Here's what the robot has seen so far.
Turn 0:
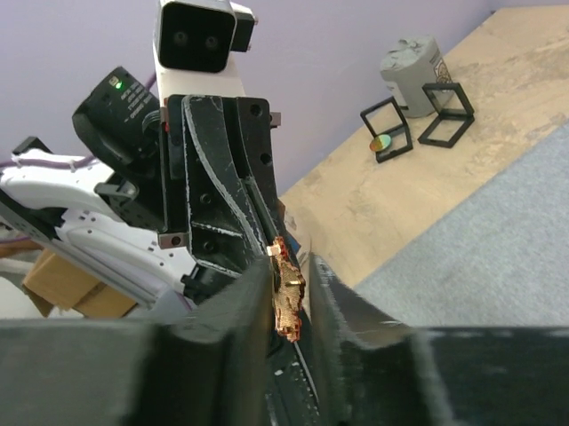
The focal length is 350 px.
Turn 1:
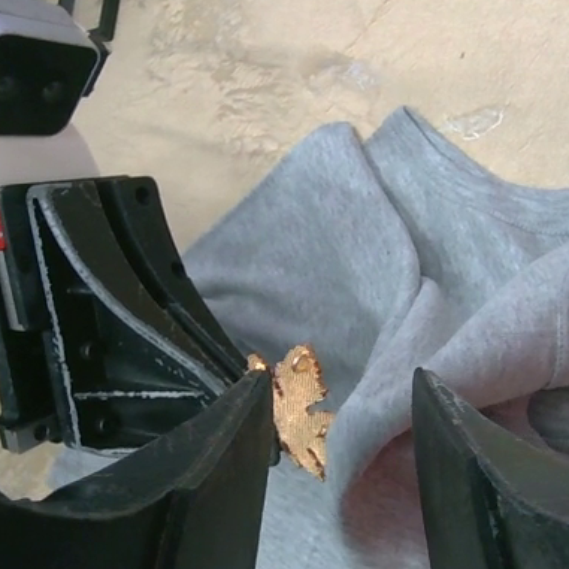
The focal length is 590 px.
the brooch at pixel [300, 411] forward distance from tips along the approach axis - 1.6 centimetres.
